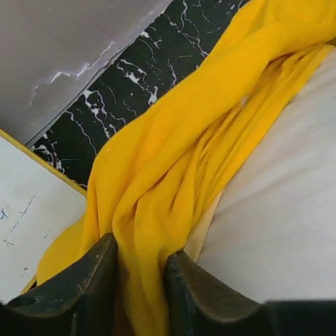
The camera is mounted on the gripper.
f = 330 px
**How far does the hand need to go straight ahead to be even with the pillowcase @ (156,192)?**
1.4 cm

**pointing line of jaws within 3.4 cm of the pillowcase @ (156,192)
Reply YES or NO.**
YES

